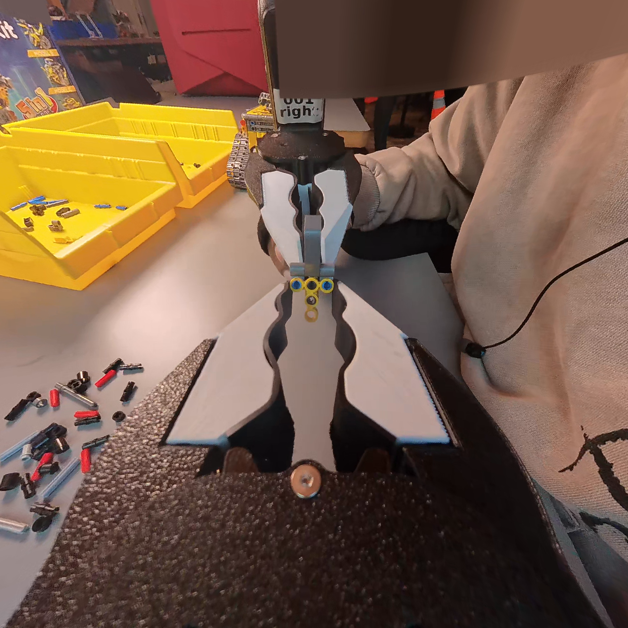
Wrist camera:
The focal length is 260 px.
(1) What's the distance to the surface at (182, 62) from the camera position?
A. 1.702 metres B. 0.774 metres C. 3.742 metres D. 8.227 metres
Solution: B
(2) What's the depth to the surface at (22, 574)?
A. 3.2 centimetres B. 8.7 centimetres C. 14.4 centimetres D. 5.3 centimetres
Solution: C
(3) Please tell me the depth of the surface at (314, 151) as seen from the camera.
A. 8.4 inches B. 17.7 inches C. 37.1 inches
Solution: A
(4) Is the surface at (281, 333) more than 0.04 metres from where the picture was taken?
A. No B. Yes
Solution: B
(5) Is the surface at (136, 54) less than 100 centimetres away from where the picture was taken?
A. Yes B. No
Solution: B
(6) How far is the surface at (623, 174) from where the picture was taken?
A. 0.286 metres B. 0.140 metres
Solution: B
